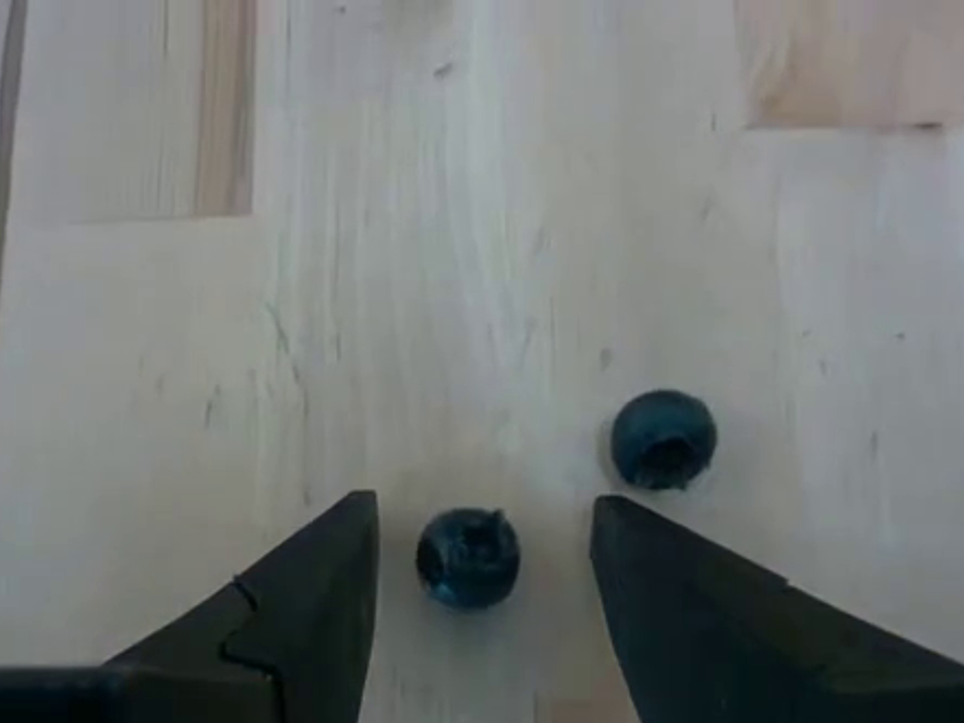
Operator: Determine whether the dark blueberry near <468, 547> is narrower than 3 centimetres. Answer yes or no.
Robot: yes
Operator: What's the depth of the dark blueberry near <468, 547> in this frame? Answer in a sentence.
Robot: It's roughly 10.2 centimetres from the lens.
